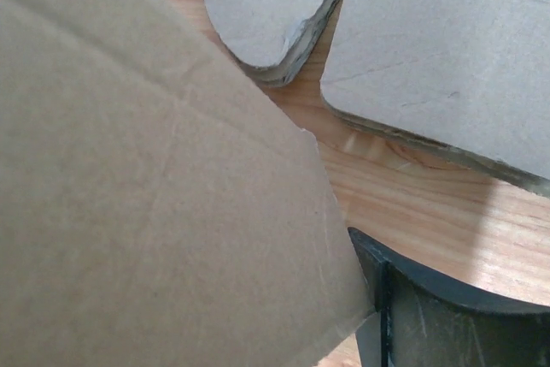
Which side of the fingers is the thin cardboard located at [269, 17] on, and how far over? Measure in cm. Right: 1.2cm.
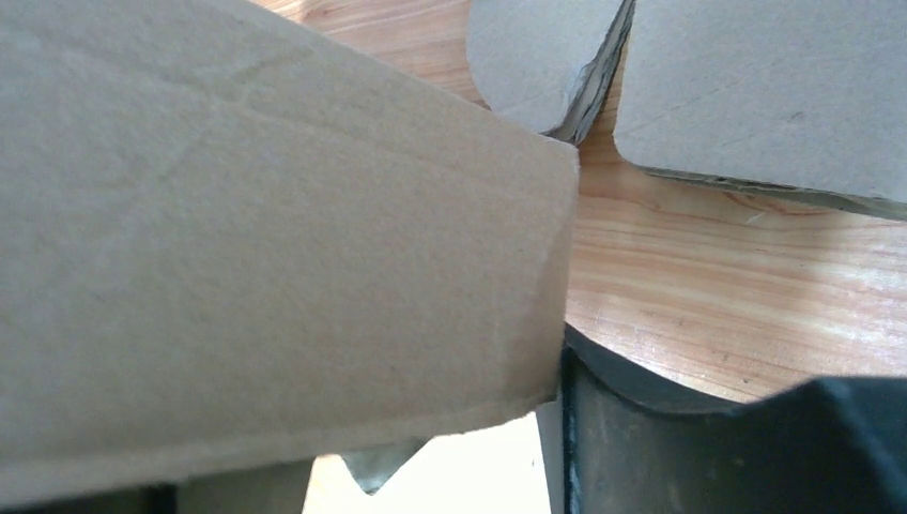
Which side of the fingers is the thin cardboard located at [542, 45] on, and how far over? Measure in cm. Right: 3.6cm.
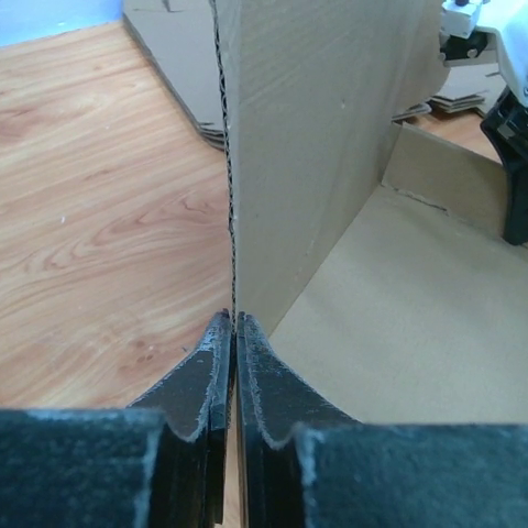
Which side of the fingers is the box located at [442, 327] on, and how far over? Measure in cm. Right: 13.6cm.
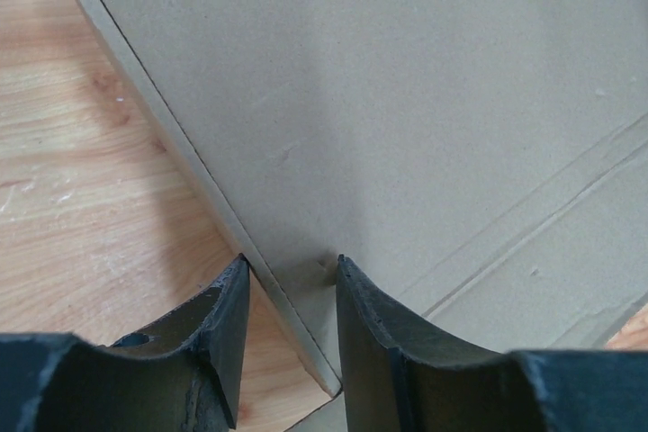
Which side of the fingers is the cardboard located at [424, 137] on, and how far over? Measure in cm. Right: 5.6cm.
